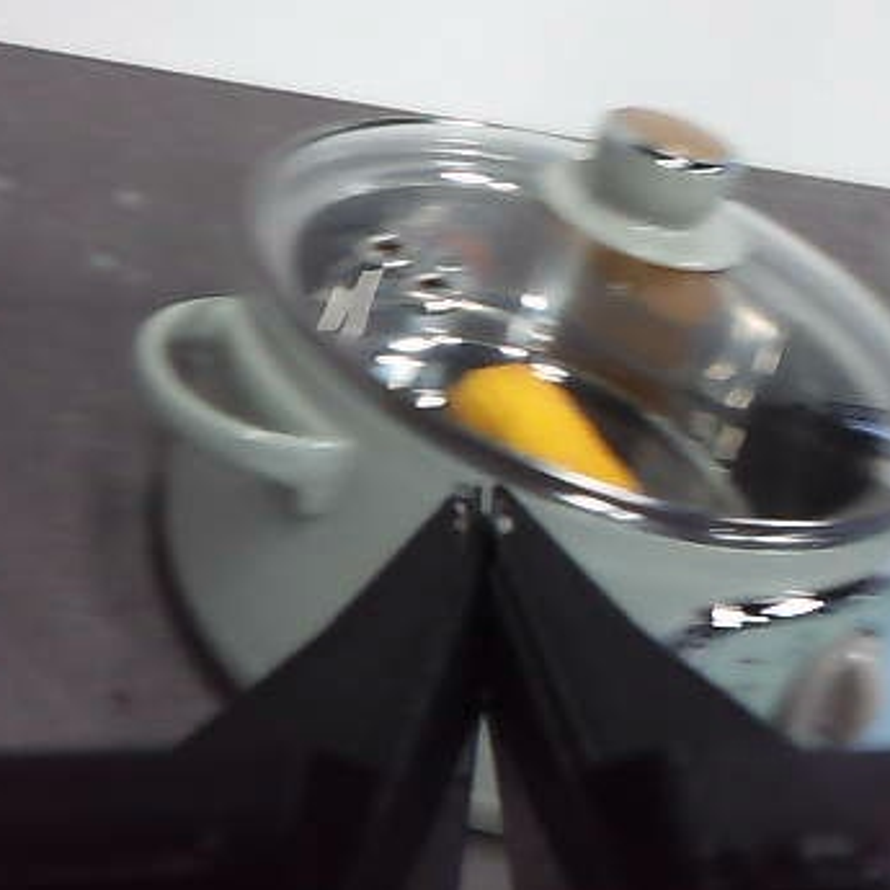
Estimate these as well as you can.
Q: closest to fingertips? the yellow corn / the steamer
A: steamer
